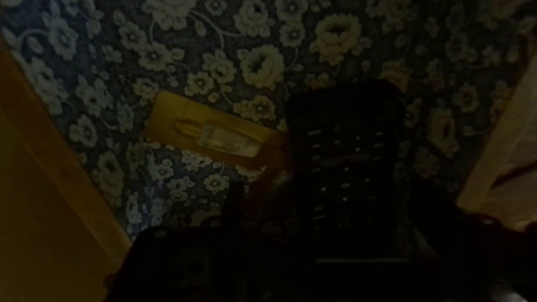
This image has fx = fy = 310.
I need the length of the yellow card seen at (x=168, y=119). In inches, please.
3
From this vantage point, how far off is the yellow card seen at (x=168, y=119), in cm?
15
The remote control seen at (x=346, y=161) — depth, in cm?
16
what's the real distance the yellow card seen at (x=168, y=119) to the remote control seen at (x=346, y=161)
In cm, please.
9
